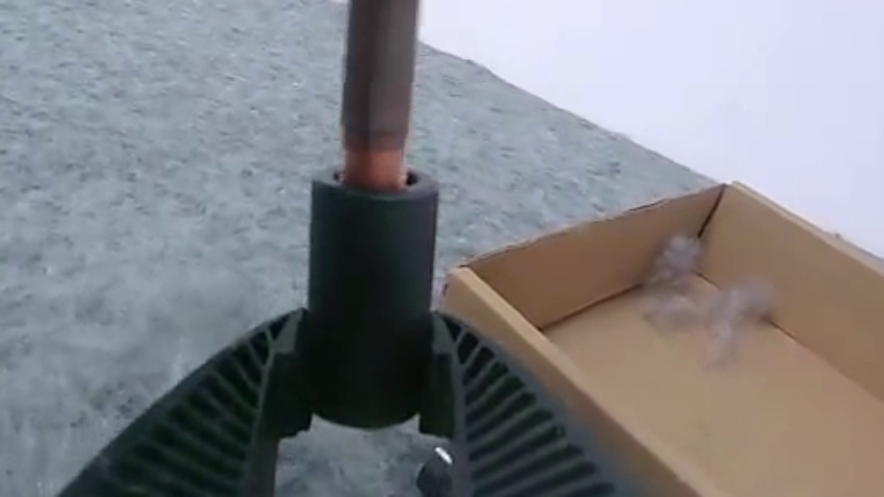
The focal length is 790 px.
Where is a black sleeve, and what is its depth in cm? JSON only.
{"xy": [369, 274], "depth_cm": 11.3}
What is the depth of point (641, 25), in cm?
44.1
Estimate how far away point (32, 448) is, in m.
0.18
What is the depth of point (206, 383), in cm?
10.2
